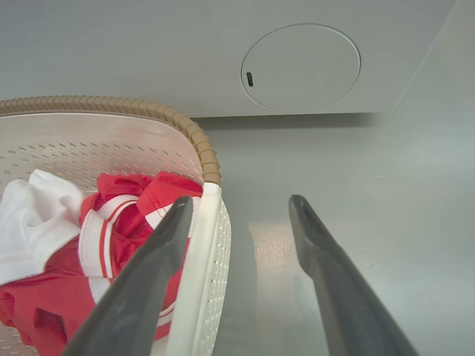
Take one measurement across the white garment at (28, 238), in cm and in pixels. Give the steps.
Actual span ≈ 9.5 cm
Edge pixels: (8, 281), (58, 177)
Span in the image = √((58 − 8)² + (281 − 177)²) = 115 px
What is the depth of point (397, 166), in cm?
28.3
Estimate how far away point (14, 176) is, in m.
0.250
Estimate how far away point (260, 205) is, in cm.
29.6
